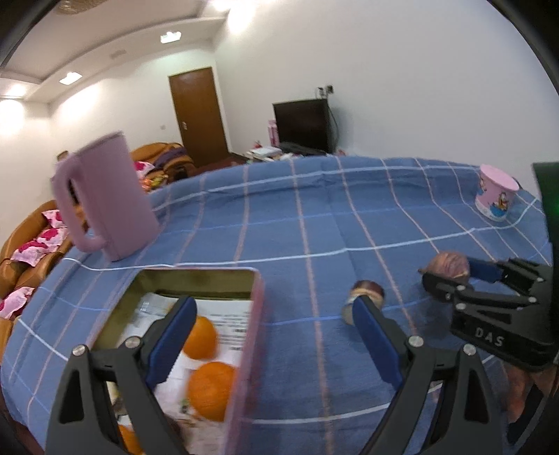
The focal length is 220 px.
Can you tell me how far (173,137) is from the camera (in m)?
3.470

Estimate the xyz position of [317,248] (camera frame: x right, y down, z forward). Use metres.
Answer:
(0.056, 0.011, 0.268)

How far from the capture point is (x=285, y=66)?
1.611 meters

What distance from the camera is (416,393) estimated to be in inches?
1.63

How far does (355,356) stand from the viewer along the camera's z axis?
0.147 metres

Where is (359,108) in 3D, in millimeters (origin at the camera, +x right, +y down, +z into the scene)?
(601, -913, 1200)

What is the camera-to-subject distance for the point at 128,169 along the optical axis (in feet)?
0.975

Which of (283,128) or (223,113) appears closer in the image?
(283,128)

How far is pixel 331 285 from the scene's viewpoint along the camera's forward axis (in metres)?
0.215

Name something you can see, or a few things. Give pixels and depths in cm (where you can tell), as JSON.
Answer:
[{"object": "pink cartoon cup", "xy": [496, 196]}, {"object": "pink kettle", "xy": [108, 200], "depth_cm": 27.3}, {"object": "pink tin", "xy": [257, 315], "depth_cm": 15.5}, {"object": "cut purple half fruit", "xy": [370, 287], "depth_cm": 16.7}]

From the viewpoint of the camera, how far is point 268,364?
0.155m

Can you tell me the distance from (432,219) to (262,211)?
29.2 cm

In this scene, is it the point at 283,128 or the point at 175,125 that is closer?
the point at 283,128

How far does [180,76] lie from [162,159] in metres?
1.853

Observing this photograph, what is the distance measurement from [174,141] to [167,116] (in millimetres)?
558

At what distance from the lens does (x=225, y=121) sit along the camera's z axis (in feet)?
12.634

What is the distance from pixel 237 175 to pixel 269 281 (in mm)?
242

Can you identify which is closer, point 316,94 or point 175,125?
point 316,94
